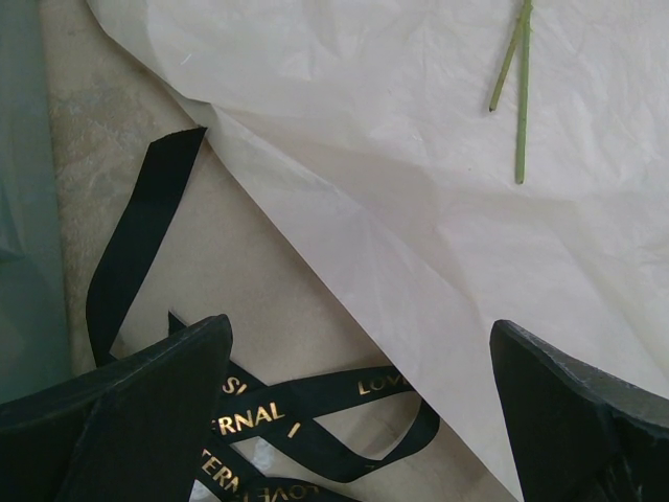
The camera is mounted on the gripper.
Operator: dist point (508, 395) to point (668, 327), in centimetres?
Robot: 21.2 centimeters
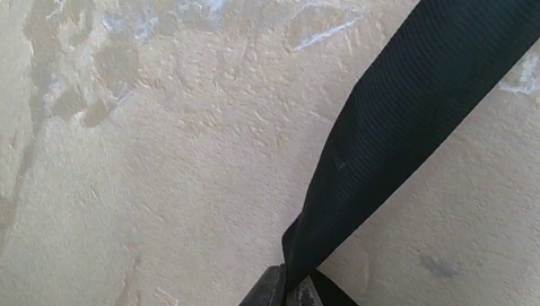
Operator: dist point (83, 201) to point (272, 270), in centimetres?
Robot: 8.4 centimeters
